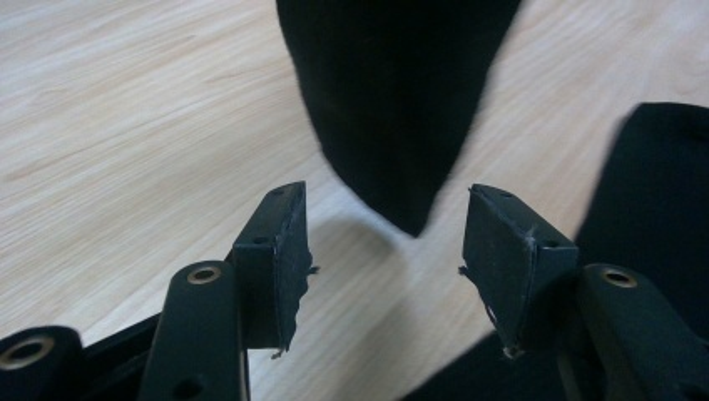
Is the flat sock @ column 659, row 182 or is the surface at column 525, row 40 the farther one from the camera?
The surface at column 525, row 40 is the more distant one.
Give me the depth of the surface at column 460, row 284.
The depth is 155 mm.
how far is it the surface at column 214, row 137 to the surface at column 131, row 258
roughly 79 mm
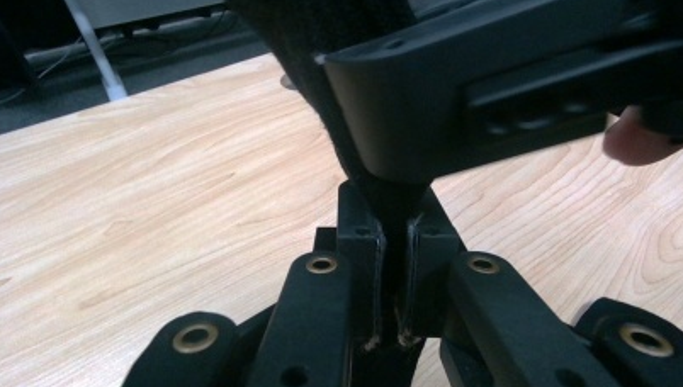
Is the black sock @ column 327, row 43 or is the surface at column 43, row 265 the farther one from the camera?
The surface at column 43, row 265 is the more distant one.
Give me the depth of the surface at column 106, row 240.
The depth is 289 mm.
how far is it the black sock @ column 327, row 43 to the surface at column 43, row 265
roughly 305 mm
